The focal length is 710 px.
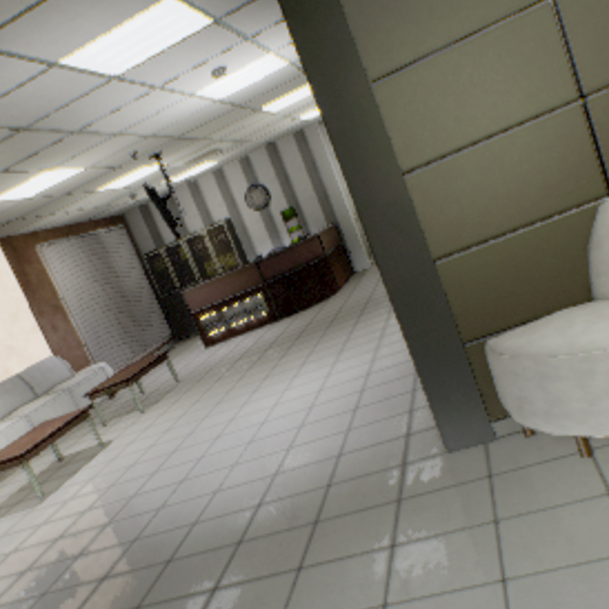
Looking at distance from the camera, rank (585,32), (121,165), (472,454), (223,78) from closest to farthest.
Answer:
(585,32)
(472,454)
(223,78)
(121,165)

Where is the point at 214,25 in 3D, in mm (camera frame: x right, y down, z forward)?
(-760, -2222, 6129)

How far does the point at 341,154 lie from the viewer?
13.3ft

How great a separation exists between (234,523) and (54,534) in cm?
216

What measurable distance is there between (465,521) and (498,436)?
3.08 ft

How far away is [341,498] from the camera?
13.7 feet

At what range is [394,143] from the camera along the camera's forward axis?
4.02 metres

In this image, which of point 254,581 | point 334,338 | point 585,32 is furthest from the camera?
point 334,338

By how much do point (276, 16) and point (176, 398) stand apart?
201 inches

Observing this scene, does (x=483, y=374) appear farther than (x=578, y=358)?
Yes

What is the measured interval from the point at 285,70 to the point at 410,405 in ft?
17.2

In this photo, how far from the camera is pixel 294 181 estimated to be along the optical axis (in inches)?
639

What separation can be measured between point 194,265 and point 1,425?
7675 mm

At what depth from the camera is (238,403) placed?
25.8ft

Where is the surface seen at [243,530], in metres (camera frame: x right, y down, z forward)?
(-0.39, 1.42, 4.27)

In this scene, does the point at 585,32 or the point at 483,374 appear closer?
the point at 585,32

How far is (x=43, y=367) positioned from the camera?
38.1ft

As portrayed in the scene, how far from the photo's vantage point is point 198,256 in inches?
666

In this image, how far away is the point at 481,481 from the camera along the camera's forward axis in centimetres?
373

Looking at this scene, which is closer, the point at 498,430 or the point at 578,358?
the point at 578,358

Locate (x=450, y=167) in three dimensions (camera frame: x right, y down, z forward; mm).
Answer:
(760, -695, 3995)

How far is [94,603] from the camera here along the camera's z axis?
4.01m

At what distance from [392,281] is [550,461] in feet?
4.22
